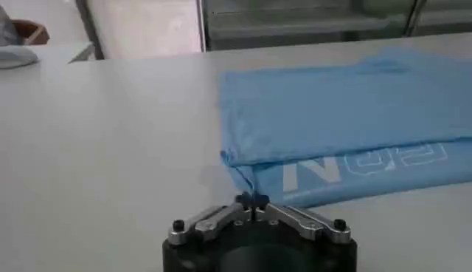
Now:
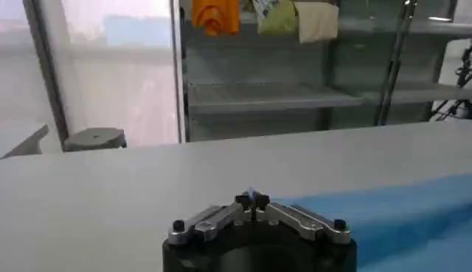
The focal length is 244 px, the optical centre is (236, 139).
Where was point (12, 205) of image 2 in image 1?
[84, 87]
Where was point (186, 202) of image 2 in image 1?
[198, 85]
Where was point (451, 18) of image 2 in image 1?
out of view
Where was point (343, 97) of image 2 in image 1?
[366, 20]
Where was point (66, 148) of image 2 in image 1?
hidden
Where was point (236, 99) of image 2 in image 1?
[254, 24]
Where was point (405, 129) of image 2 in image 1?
[407, 42]
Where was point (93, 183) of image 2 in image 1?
[132, 76]
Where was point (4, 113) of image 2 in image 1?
[53, 47]
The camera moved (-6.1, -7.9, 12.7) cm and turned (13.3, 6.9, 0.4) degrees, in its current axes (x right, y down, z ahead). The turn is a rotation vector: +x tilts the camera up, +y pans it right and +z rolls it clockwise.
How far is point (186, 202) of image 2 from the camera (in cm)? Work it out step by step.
Match in image 1: (198, 85)
Lens distortion: small
With the camera's turn undone = (198, 85) rotated by (-13.3, -6.9, -0.4) degrees = (168, 142)
Disparity in y = 142 - 202 = -60 px
Pixels from centre = 142 - 139 = 3 px
Depth = (focal length * move down - pixels from centre * move ahead) / disparity = (244 * (-7.9) - 3 * 12.7) / (-60) = (-1927.6 - 38.1) / (-60) = -1965.7 / (-60) = 32.8 cm
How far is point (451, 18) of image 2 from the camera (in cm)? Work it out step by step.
Match in image 1: out of view, so can't triangulate
Estimated depth ~ 169.9 cm
